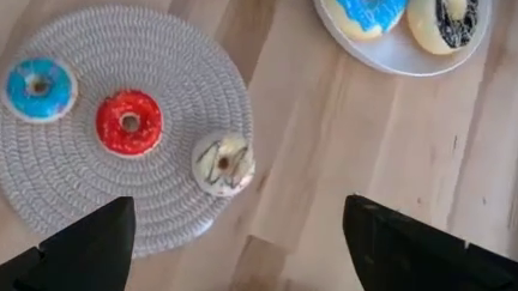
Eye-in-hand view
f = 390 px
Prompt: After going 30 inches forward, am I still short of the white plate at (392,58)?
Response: no

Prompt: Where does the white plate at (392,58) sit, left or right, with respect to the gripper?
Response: right

